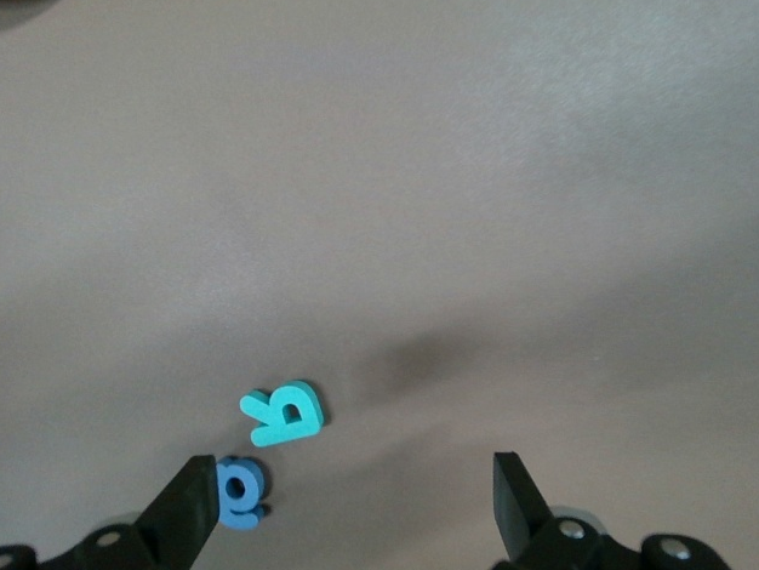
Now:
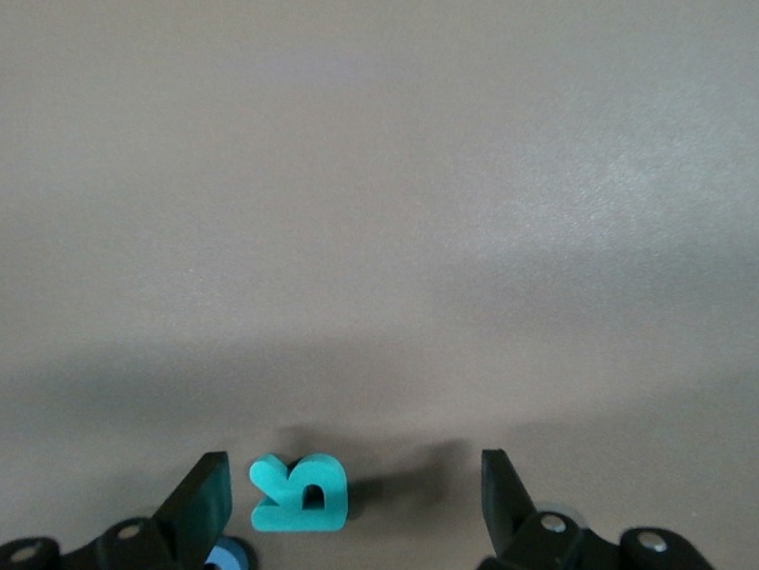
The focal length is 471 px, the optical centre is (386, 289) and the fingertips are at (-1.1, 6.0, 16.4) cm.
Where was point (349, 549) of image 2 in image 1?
[332, 445]
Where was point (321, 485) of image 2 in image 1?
[295, 403]
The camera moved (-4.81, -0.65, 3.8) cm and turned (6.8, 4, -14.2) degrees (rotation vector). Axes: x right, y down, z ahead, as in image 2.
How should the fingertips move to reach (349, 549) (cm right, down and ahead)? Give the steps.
Match in image 1: (332, 445)
Lens distortion: small
Corrected for the turn = (332, 445) rotated by (-6.8, -4, 14.2) degrees = (249, 488)
Shift in x = 249 − 349 = -100 px
Pixels from centre = 249 − 386 = -137 px
Depth = (focal length × move right − pixels from centre × move ahead) ÷ shift = (471 × (-4.81) − (-137) × 3.8) ÷ (-100) = (-2265.51 − (-520.6)) ÷ (-100) = -1744.91 ÷ (-100) = 17.4 cm
Right of the camera = (x − centre x) × depth ÷ focal length = (349 − 386) × 17.4 ÷ 471 = -1.4 cm
Down from the camera = (y − centre y) × depth ÷ focal length = (549 − 289) × 17.4 ÷ 471 = 9.6 cm
From the fingertips = (right, down, depth) − fingertips = (-1.4, 9.6, 17.4) − (-1.1, 6.0, 16.4) = (-0.3, 3.6, 1.0) cm
Would the fingertips close on that exact spot? no
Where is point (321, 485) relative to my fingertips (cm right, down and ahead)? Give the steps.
Match in image 1: (295, 403)
Lens distortion: small
Corrected for the turn = (295, 403) rotated by (-6.8, -4, 14.2) degrees = (223, 435)
Shift in x = 223 − 321 = -98 px
Pixels from centre = 223 − 386 = -163 px
Depth = (focal length × move right − pixels from centre × move ahead) ÷ shift = (471 × (-4.81) − (-163) × 3.8) ÷ (-98) = (-2265.51 − (-619.4)) ÷ (-98) = -1646.11 ÷ (-98) = 16.8 cm
Right of the camera = (x − centre x) × depth ÷ focal length = (321 − 386) × 16.8 ÷ 471 = -2.3 cm
Down from the camera = (y − centre y) × depth ÷ focal length = (485 − 289) × 16.8 ÷ 471 = 7.0 cm
From the fingertips = (right, down, depth) − fingertips = (-2.3, 7.0, 16.8) − (-1.1, 6.0, 16.4) = (-1.2, 1.0, 0.4) cm
Would the fingertips close on that exact spot? maybe
